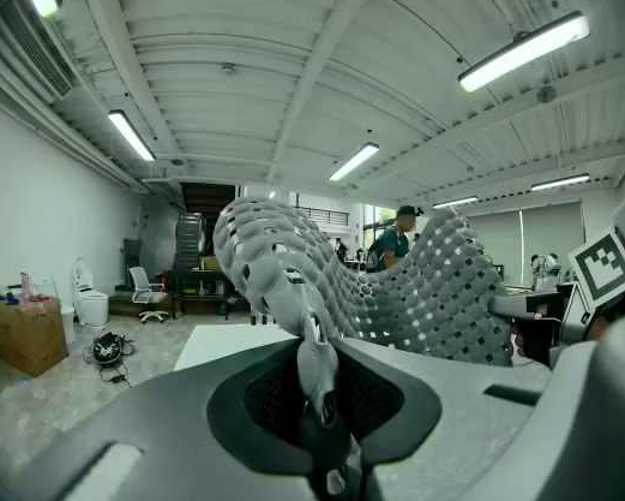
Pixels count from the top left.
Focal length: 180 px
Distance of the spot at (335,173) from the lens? roughly 286.7 centimetres
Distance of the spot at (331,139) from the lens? roughly 241.9 centimetres
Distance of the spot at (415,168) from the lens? roughly 298.8 centimetres
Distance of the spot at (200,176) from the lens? roughly 324.7 centimetres
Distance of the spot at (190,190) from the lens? roughly 363.8 centimetres
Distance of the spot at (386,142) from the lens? roughly 233.3 centimetres
